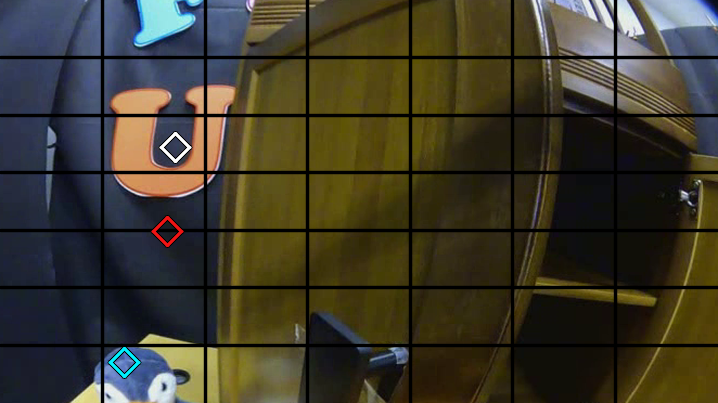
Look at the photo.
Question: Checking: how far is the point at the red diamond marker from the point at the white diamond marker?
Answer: 21.6 cm

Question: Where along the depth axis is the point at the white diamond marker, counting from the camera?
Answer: 68.9 cm

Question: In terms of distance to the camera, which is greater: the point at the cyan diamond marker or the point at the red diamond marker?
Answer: The point at the red diamond marker

